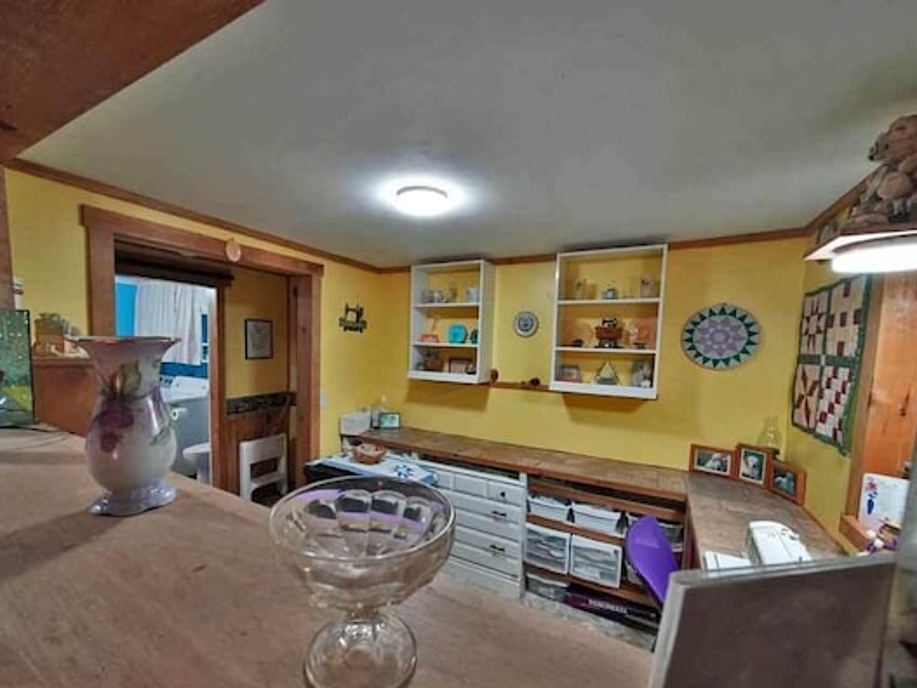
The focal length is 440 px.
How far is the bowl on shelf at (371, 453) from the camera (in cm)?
297.1
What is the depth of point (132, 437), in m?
0.702
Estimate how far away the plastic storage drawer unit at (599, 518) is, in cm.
246.3
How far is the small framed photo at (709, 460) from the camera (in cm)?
247.5
